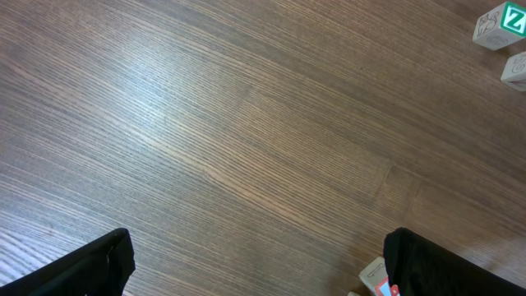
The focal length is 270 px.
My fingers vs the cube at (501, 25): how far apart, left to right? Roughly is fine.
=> Maybe 24cm right.
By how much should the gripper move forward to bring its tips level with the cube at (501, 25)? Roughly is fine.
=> 22cm more.
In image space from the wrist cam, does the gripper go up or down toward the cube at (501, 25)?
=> Shift up.
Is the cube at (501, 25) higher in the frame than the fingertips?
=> Yes.
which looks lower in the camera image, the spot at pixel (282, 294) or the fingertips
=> In the camera image, the spot at pixel (282, 294) appears lower than the fingertips.
